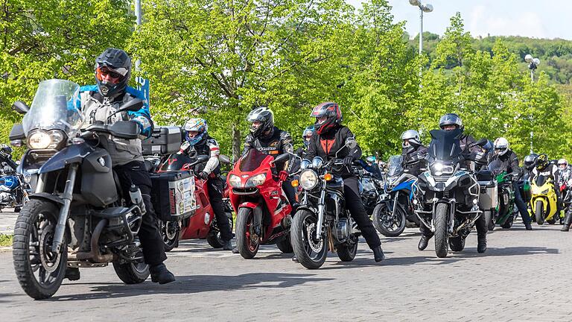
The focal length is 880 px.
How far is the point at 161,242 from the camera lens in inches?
322

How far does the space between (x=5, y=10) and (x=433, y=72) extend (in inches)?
1009

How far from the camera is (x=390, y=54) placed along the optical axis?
171ft

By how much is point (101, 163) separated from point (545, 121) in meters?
50.6

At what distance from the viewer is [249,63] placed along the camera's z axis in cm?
2880

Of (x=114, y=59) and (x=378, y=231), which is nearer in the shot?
(x=114, y=59)

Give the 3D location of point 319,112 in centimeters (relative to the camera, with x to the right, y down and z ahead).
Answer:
(43, -61, 1117)

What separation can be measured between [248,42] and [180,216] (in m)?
19.5

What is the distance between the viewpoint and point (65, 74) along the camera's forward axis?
24547 mm

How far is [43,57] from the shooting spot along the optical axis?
26266 mm

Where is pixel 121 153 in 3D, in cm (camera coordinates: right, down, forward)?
(-145, -6, 779)

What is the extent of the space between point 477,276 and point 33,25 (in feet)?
66.8

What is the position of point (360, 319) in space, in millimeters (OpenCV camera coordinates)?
(553, 1182, 6574)

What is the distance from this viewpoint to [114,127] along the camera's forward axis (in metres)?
7.39

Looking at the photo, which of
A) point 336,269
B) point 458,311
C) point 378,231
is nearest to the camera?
point 458,311

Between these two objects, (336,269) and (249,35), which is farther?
(249,35)

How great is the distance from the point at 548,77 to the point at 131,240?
169 ft

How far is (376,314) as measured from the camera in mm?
6855

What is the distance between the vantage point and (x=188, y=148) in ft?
44.3

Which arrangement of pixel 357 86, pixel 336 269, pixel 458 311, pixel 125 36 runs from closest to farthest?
1. pixel 458 311
2. pixel 336 269
3. pixel 125 36
4. pixel 357 86

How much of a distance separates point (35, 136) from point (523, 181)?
1750cm

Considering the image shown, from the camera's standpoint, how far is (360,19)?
5203 centimetres

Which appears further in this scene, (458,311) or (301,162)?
(301,162)
